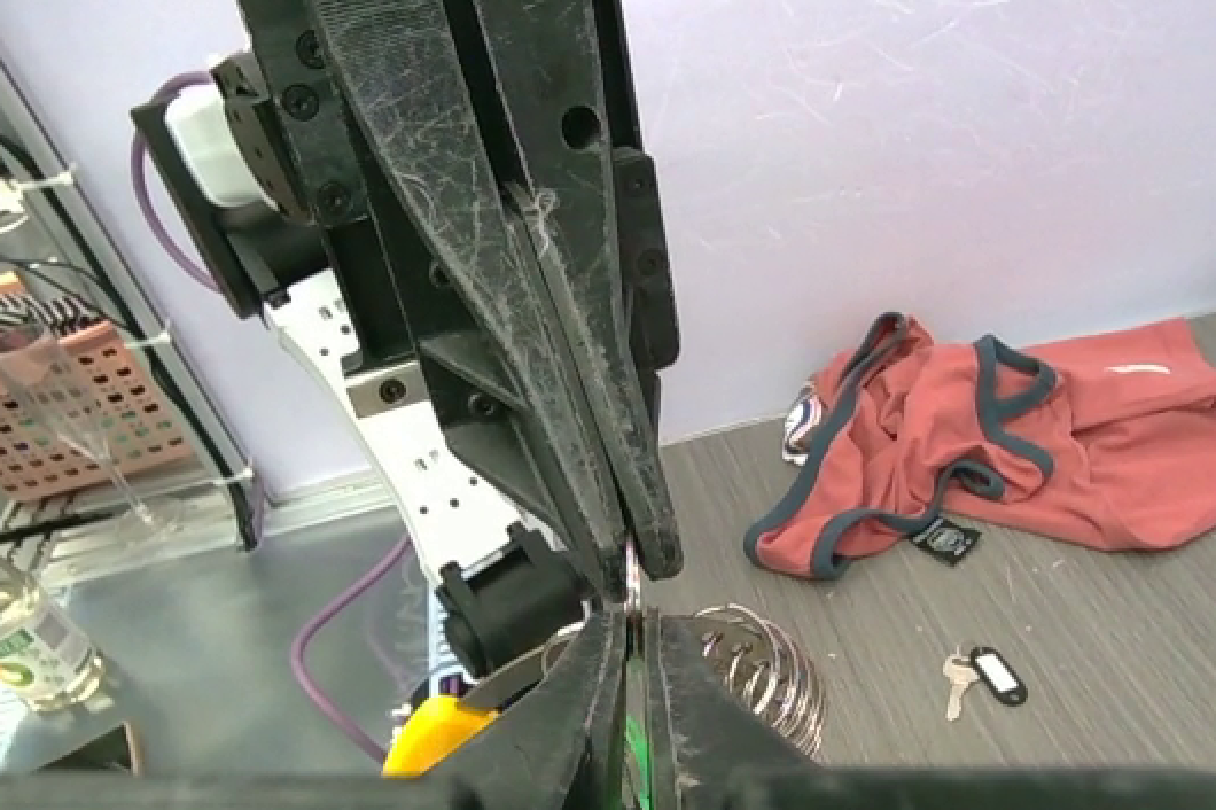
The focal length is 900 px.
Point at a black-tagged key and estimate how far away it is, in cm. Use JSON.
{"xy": [996, 675], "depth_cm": 59.1}
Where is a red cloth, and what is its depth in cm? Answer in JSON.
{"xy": [1166, 444], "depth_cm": 70.0}
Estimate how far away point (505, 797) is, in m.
0.074
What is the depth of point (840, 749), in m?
0.577
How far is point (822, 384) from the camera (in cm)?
81.2
